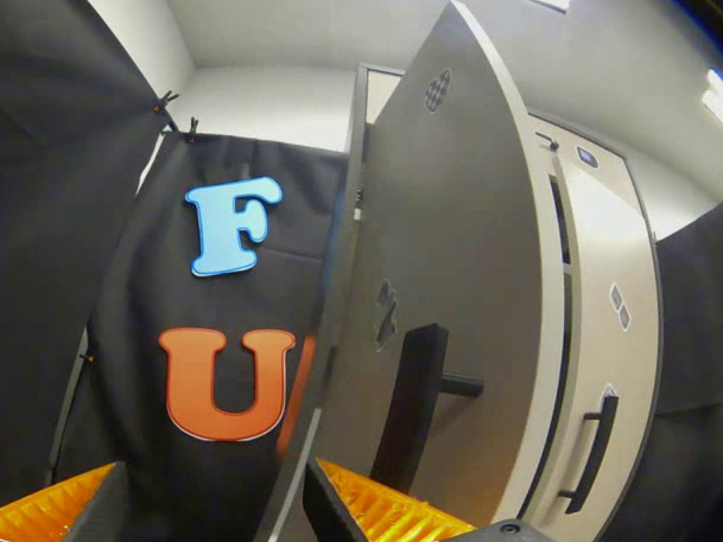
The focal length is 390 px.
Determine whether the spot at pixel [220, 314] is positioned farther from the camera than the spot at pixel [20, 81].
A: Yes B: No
A
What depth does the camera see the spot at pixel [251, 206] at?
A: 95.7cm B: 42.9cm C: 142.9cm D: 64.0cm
A
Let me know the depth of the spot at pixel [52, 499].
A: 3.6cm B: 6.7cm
B
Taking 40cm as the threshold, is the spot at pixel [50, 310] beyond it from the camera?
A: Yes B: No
A
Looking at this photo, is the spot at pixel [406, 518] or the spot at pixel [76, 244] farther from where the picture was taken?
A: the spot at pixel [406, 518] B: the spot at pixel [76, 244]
B
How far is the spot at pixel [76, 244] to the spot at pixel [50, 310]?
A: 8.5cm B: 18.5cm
B
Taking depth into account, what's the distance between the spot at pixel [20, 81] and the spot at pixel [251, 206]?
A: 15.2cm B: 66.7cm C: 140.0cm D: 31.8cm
B
